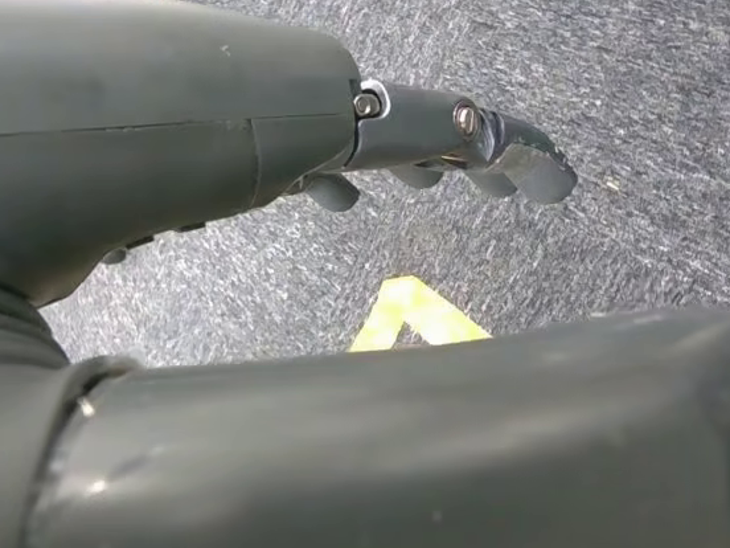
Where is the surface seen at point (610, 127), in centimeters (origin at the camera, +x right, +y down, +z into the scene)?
(30.3, -18.1, 69.1)

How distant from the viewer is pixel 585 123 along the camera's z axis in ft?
2.33

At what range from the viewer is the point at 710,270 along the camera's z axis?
611 mm

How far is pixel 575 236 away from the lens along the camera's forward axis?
0.71 metres

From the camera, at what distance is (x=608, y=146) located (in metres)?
0.69

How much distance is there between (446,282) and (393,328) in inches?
4.91

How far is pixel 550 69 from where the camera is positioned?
2.435 ft

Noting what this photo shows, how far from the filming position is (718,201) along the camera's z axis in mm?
609

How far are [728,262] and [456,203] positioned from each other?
1.174ft

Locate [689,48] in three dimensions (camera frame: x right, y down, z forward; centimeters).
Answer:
(37.3, -25.9, 63.4)

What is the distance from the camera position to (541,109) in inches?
29.51

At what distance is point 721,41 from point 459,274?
425 mm

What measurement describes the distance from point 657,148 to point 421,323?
406 millimetres

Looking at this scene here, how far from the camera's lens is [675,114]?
64.3 cm

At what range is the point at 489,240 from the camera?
796 mm

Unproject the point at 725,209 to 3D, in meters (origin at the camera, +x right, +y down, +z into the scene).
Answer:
(0.394, -0.070, 0.605)
